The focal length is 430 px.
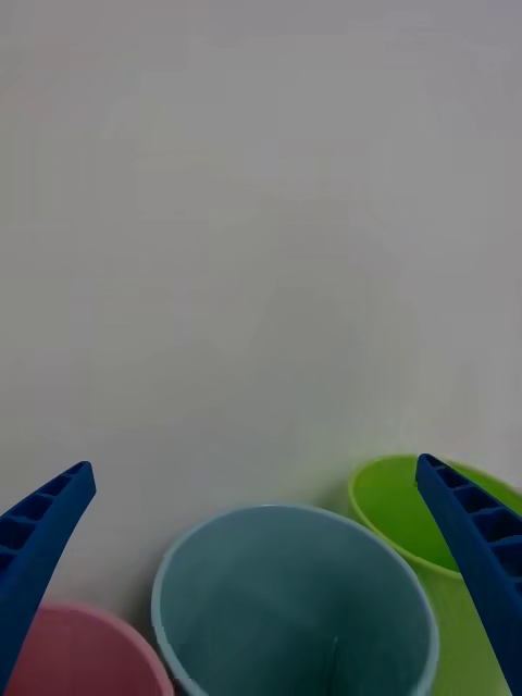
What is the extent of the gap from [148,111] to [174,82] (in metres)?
0.023

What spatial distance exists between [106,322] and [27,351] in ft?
0.142

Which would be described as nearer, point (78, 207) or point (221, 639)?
point (78, 207)

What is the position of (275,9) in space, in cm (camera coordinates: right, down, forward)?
(1.0, -20.3, 25.2)

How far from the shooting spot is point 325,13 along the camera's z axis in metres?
0.271

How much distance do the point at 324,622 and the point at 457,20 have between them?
491 millimetres

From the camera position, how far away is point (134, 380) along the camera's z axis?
265 millimetres

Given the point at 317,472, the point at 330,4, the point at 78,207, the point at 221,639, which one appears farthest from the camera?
the point at 317,472

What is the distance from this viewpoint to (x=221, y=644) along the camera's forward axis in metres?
0.328

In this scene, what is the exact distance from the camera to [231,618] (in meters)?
0.331

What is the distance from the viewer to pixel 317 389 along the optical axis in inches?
14.56

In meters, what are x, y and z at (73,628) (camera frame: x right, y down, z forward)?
(-0.102, 0.152, 0.232)

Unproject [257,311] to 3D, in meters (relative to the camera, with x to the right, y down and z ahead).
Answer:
(-0.001, -0.028, 0.307)

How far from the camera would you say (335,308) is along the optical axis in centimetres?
35.5

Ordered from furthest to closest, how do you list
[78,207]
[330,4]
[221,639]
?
[221,639] → [330,4] → [78,207]

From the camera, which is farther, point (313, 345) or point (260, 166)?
point (313, 345)

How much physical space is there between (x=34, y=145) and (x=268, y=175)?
139 mm

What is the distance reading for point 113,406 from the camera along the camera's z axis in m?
0.262

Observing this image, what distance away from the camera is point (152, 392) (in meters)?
0.275

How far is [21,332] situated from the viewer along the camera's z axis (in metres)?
0.220

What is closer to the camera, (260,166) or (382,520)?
(260,166)

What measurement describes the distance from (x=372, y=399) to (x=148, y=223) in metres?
0.279

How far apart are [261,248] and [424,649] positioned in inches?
10.15
